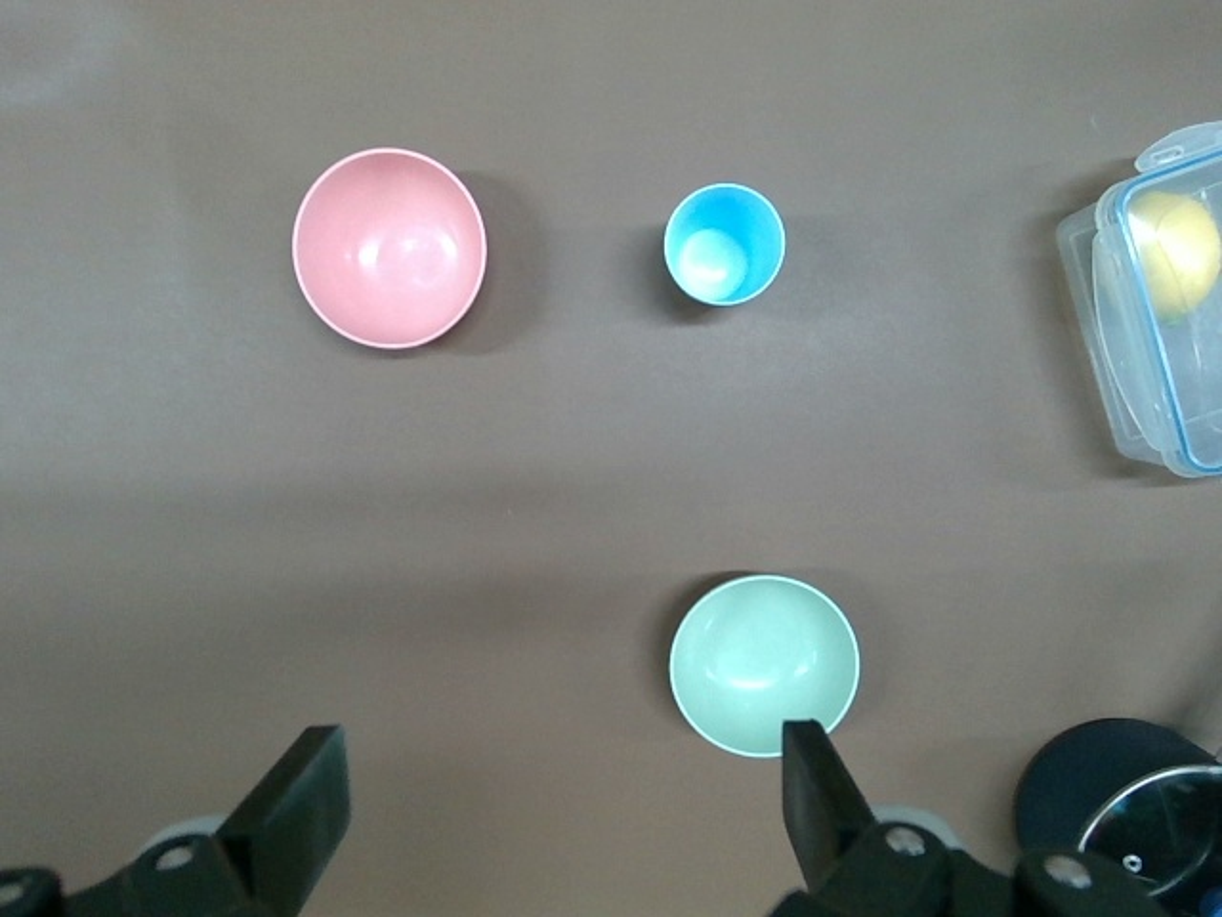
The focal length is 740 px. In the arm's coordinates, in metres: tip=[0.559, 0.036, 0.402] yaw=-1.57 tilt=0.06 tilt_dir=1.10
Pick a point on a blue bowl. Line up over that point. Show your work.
Blue bowl: pixel (722, 247)
Going straight down, the gripper lands at: (627, 492)
Gap right in the picture ~ 0.072 m
Gap up in the picture ~ 0.182 m
Picture right, in the arm's axes = (cos(yaw), sin(yaw)) = (cos(-1.57), sin(-1.57)) = (0.001, -1.000)
Picture up, in the arm's axes = (-sin(yaw), cos(yaw)) = (1.000, 0.001)
Move = gap right * picture right + gap up * picture up = 0.072 * (0.001, -1.000) + 0.182 * (1.000, 0.001) = (0.182, -0.072) m
Target = tip + move = (0.559, 0.036) + (0.182, -0.072) = (0.741, -0.036) m
Length of the move = sqrt(0.182**2 + (-0.072)**2) = 0.196 m
Lined up before the move (within 0.02 m)? 0.196 >= 0.02, so no
